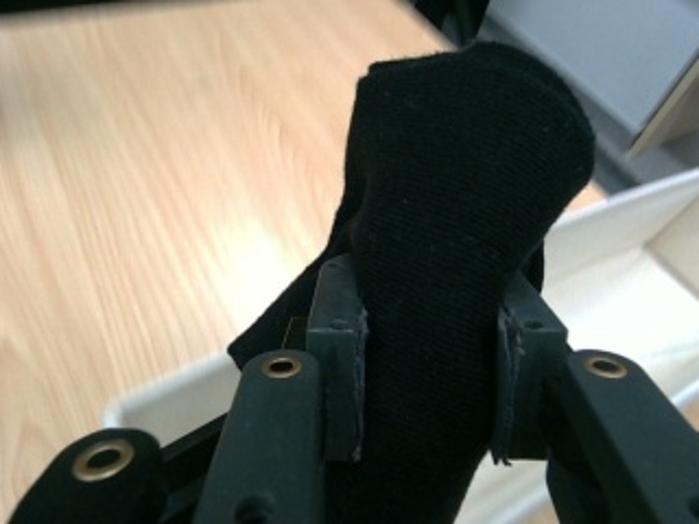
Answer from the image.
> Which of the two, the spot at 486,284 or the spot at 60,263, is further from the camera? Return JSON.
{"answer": "spot at 60,263"}
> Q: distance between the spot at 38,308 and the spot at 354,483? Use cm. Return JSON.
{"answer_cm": 29}
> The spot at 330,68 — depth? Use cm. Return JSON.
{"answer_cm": 48}
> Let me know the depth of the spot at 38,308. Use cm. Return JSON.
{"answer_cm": 30}
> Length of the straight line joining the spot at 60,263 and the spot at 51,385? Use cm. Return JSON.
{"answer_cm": 8}
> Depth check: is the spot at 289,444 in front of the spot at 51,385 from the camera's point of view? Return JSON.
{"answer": true}
